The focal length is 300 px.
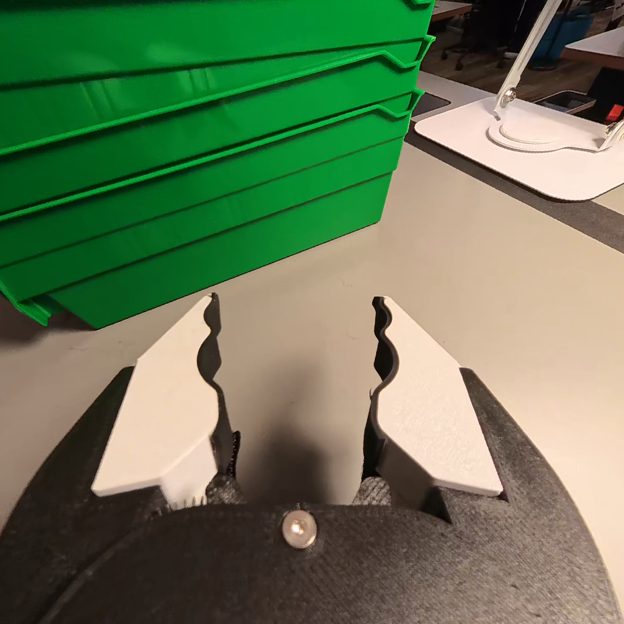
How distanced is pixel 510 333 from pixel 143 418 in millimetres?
221

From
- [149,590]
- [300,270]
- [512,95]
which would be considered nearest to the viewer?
[149,590]

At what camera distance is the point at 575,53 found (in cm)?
118.2

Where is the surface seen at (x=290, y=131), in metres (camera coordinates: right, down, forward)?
(-0.013, -0.108, 0.183)

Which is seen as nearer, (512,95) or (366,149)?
(366,149)

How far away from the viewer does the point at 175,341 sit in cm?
9.8

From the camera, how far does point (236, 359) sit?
203 mm

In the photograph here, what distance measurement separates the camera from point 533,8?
9.421 feet

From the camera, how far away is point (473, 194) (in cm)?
30.7

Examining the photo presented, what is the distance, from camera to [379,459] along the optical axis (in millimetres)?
72

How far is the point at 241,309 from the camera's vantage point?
0.760ft

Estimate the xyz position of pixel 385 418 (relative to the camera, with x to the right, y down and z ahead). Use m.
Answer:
(0.019, 0.027, 0.075)

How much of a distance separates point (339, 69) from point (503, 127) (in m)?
0.292

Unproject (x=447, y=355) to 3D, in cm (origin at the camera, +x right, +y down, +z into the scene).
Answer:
(4.4, 1.5, 9.9)

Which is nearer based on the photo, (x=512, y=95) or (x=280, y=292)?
(x=280, y=292)

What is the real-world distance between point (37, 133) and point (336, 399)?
200 millimetres

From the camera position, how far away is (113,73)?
0.132 metres

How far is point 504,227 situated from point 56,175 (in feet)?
1.061

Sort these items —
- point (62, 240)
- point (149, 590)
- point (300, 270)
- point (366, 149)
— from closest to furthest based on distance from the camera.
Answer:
point (149, 590), point (62, 240), point (366, 149), point (300, 270)

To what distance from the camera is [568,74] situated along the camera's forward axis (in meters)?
2.892

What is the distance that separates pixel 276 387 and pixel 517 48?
4497 millimetres

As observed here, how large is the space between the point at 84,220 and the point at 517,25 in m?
4.368

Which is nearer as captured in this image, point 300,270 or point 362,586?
point 362,586
